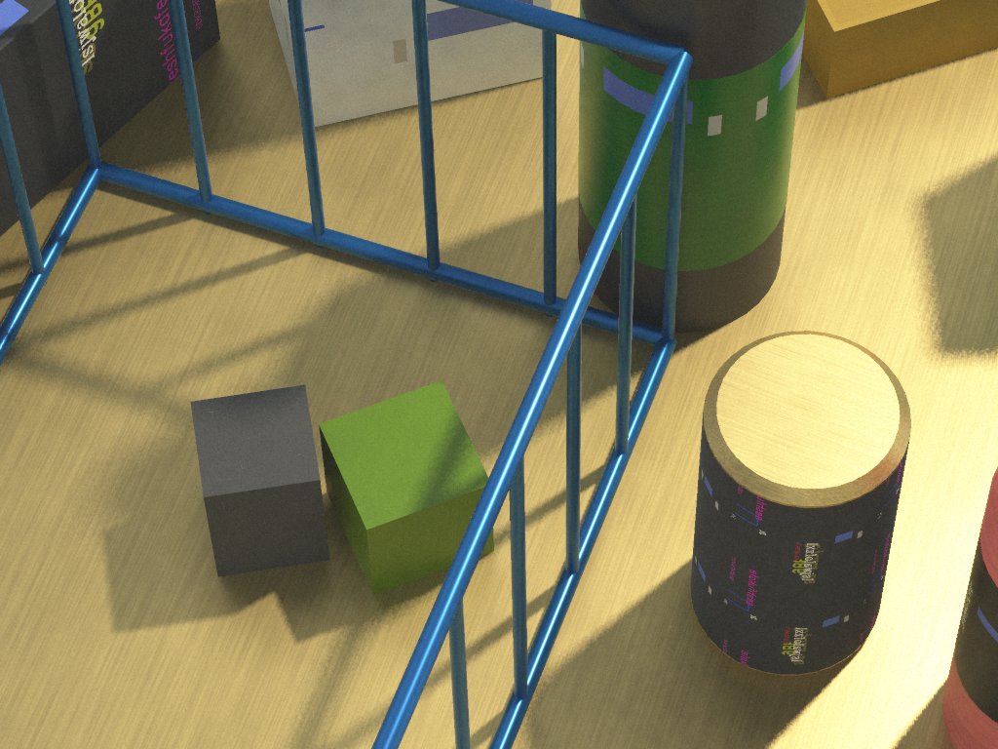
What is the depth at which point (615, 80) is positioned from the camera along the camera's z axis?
3.495 ft

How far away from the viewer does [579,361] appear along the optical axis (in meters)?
0.998

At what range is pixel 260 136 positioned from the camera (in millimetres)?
1226

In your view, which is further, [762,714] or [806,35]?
[806,35]

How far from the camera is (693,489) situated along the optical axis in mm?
1137

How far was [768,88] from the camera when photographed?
3.496 feet

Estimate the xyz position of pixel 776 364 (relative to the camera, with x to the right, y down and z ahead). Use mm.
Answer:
(89, -3, 1020)

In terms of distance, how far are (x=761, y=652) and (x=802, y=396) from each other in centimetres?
11.1

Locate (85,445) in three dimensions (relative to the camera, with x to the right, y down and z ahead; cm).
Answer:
(-14.9, 2.5, 115.1)

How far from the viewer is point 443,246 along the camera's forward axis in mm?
1196

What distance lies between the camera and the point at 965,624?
1.029 meters

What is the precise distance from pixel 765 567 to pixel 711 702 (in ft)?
0.255

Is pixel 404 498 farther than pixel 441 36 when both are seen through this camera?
No

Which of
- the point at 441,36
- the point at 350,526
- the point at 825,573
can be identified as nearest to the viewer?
the point at 825,573

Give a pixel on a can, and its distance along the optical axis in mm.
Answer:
[796, 500], 996 mm

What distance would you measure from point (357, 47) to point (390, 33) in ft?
0.044

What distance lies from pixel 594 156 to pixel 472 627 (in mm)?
170

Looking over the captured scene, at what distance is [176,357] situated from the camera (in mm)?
1171
